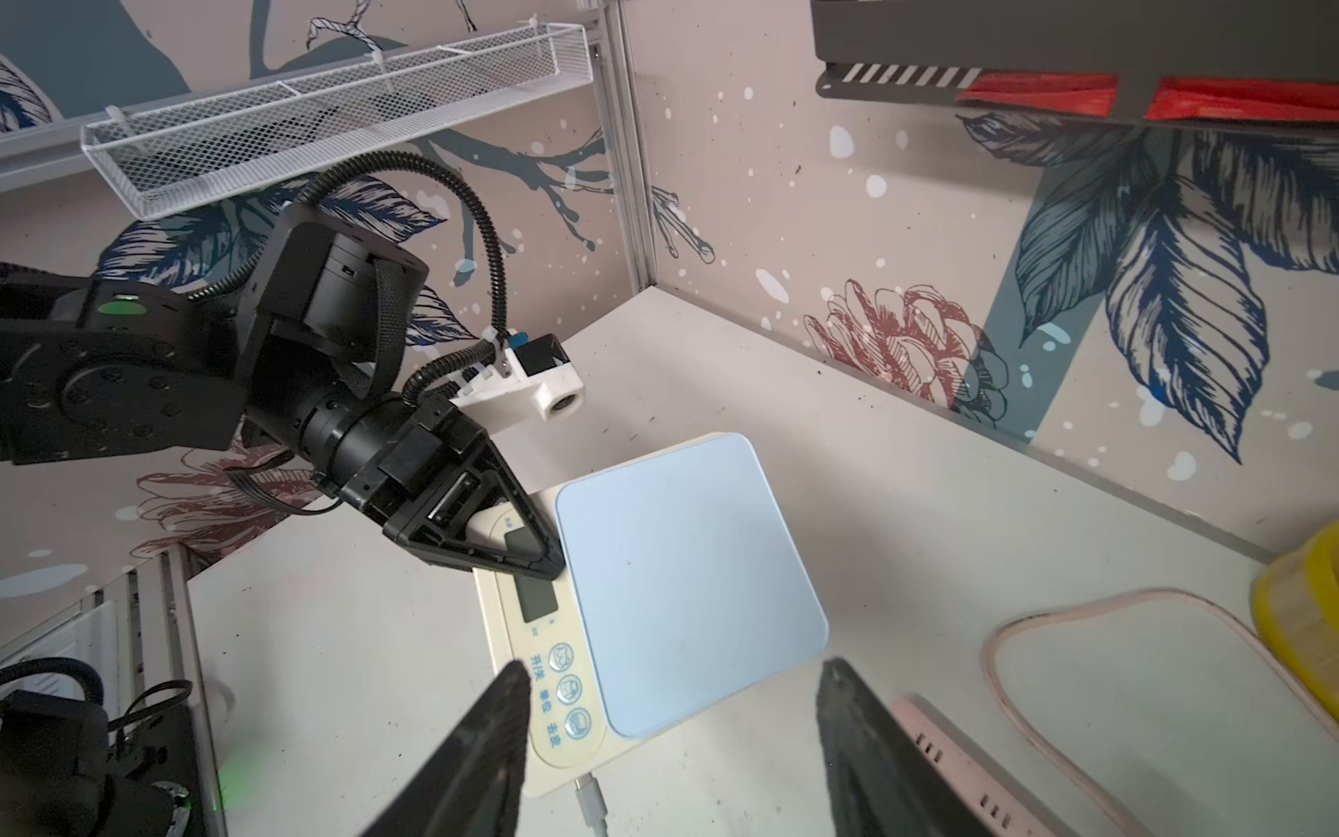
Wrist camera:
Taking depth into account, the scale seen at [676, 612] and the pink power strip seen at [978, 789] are 23.7 cm apart.
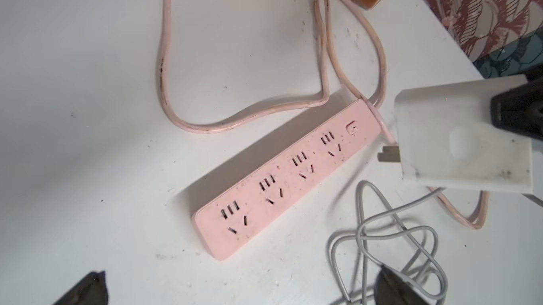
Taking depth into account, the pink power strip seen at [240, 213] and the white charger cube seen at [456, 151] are 15.4 cm apart.
